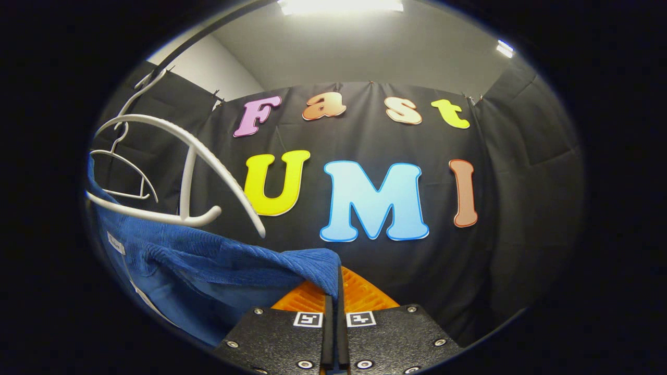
Q1. How far into the scene is the surface at (234, 151), counting from the camera? Answer in centimeters. Use a full sentence.
A1. From the viewpoint of this photo, the surface at (234, 151) is 70.6 centimetres away.

Q2. Let me know the depth of the surface at (218, 121). Answer in centimeters. Use a full sentence.
A2. The estimated depth of the surface at (218, 121) from the camera is 80.4 centimetres.

Q3. Can you estimate how far the surface at (234, 151) is from the surface at (218, 121)? Answer in centimeters. Use a full sentence.
A3. The surface at (218, 121) and the surface at (234, 151) are 41.1 centimetres apart.

Q4. need distance the surface at (362, 127) to the surface at (426, 144)
Answer in centimeters. Use a full sentence.
A4. The direct distance between the surface at (362, 127) and the surface at (426, 144) works out to 27.6 centimetres.

Q5. Taking depth into account, what's the distance between the surface at (389, 154) and the surface at (373, 215)? Answer in centimeters. Use a full sentence.
A5. The direct distance between the surface at (389, 154) and the surface at (373, 215) works out to 26.1 centimetres.

Q6. Which object lies further away from the lens, the surface at (361, 297) or the surface at (389, 154)? Use a full sentence.
A6. Comparing how far the surface at (361, 297) and the surface at (389, 154) are from the camera, the farther is the surface at (389, 154).

Q7. I need to know: is the surface at (426, 144) over 30 centimetres from the camera?
A7. yes

Q8. How much farther away does the surface at (362, 127) sit than the surface at (373, 215)? Answer in centimeters. Use a full sentence.
A8. Depth-wise, the surface at (362, 127) exceeds the surface at (373, 215) by 14.4 centimetres.

